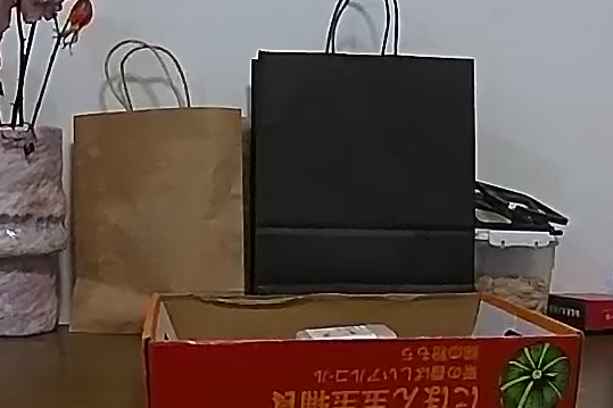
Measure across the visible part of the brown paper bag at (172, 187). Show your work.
Physical size ~ 21.1 cm
Edges: (70, 187), (242, 188)
Apparent size = sqrt((242 - 70)**2 + (188 - 187)**2) = 172 px
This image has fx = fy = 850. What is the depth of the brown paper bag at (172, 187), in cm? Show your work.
Depth = focal length * physical size / apparent size = 850 * 21.1 / 172 = 104.3 cm
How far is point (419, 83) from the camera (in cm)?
94.1
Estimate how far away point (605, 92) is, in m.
1.057
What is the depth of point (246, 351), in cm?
59.2
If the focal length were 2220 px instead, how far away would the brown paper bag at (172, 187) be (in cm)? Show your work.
Depth = focal length * physical size / apparent size = 2220 * 21.1 / 172 = 272.3 cm
